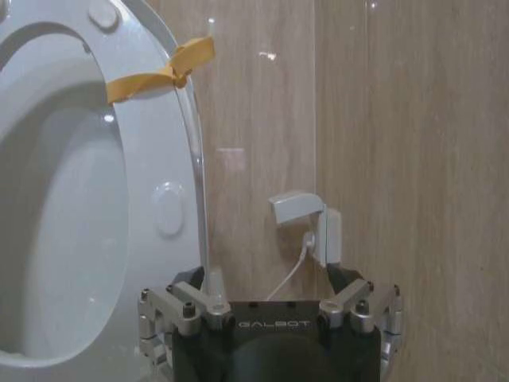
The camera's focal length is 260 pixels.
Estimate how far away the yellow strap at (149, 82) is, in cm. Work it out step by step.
Real size ≈ 13.4 cm
Edges: (109, 103), (214, 49)
Size in the image = sqrt((214 - 109)^2 + (103 - 49)^2) = 118 px
Distance = focal length * real size / size in the image = 260 * 13.4 / 118 = 29.5 cm
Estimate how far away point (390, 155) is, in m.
0.471
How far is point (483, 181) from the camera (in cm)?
30.3
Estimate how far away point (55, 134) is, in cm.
38.4
